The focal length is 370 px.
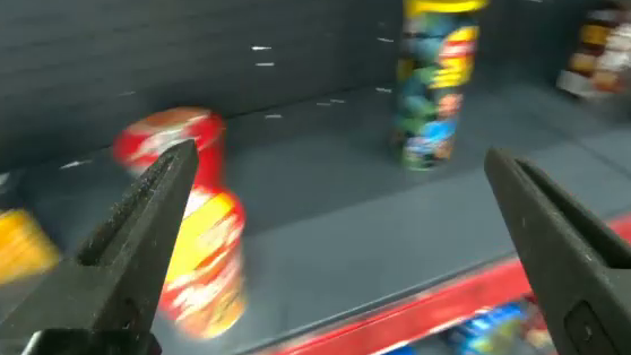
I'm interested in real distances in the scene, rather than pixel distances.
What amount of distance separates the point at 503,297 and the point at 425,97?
22.4cm

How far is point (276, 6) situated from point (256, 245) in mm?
310

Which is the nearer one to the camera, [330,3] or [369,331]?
[369,331]

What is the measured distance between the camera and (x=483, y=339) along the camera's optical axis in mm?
603

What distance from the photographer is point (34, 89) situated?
17.20 inches

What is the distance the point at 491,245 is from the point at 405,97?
7.25 inches

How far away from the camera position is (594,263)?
78mm

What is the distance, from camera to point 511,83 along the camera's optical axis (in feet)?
2.030

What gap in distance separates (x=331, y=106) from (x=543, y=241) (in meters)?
0.475

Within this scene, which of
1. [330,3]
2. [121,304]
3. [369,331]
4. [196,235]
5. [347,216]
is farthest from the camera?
[330,3]

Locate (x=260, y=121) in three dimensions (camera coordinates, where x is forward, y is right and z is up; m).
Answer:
(0.534, -0.080, 0.081)

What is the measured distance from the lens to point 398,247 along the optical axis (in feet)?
1.245

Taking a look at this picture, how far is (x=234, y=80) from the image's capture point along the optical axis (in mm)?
525

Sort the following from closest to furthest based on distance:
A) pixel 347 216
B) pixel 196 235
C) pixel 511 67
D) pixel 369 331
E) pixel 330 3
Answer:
pixel 196 235, pixel 369 331, pixel 347 216, pixel 330 3, pixel 511 67

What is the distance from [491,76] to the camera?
2.071 ft

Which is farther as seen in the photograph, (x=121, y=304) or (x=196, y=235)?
(x=196, y=235)

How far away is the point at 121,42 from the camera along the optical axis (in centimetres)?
44.0

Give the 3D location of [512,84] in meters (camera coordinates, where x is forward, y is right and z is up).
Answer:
(0.617, 0.328, 0.155)

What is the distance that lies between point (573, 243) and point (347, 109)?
48.0 cm

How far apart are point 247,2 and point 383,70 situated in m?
0.251

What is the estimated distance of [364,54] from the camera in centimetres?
57.7

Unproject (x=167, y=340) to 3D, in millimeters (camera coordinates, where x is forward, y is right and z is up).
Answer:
(311, -125, -138)

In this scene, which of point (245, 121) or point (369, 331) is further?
point (245, 121)
